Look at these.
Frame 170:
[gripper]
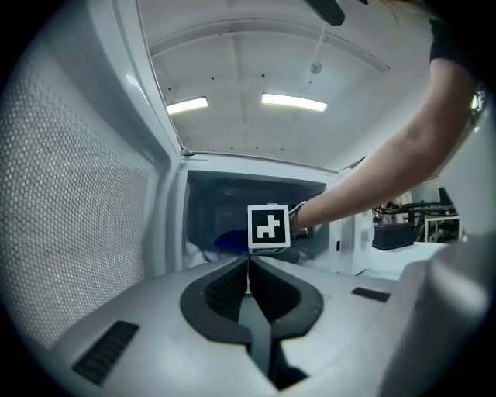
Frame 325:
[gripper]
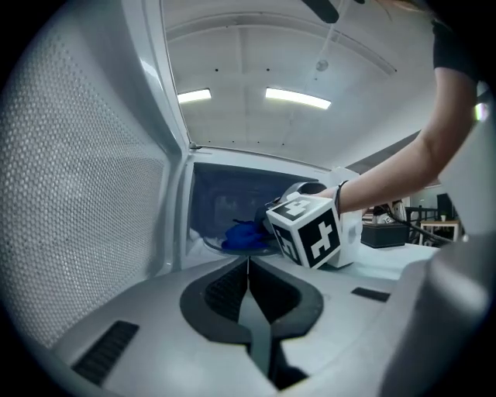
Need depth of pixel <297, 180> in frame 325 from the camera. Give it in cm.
26.1
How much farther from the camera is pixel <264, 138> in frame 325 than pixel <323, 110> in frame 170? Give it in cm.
269.6
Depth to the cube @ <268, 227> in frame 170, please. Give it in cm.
17.1
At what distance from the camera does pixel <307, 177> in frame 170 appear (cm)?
22.1
